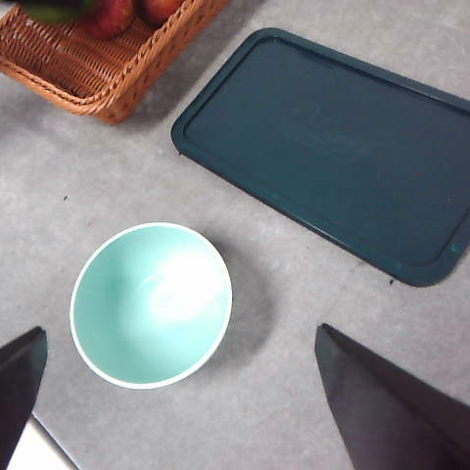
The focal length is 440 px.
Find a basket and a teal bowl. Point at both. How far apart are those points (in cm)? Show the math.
Basket: pixel (87, 75), depth ≈ 48.9 cm
Teal bowl: pixel (152, 296), depth ≈ 37.4 cm
Difference across the image ≈ 24.1 cm
Depth difference = 48.9 − 37.4 = 11.5 cm
Total distance = √(difference across the image² + depth difference²) = √(24.1² + 11.5²) = 26.7 cm
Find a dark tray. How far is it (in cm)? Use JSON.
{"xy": [370, 156], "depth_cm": 37.2}
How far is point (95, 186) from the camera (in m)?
0.436
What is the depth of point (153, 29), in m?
0.471
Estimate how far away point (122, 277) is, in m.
0.361
